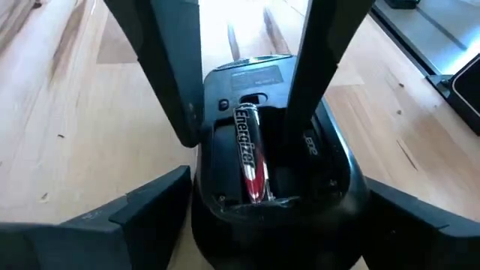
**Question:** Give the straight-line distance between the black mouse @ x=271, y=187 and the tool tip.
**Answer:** 0.030 m, roughly.

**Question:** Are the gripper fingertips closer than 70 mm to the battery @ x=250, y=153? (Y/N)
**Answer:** Y

